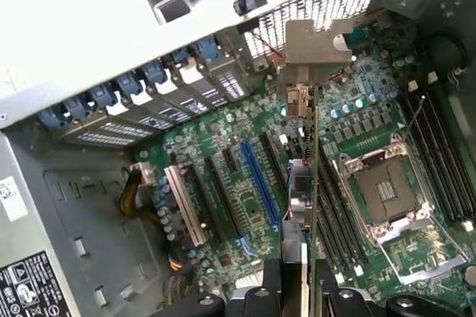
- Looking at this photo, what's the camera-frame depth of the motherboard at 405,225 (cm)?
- Maybe 33.1 centimeters.
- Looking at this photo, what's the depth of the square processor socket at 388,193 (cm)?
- Maybe 33.7 centimeters.
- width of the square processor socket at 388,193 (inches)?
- I'd say 1.8 inches.
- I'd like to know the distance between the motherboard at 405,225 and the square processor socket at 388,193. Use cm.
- Roughly 3.5 centimeters in a straight line.
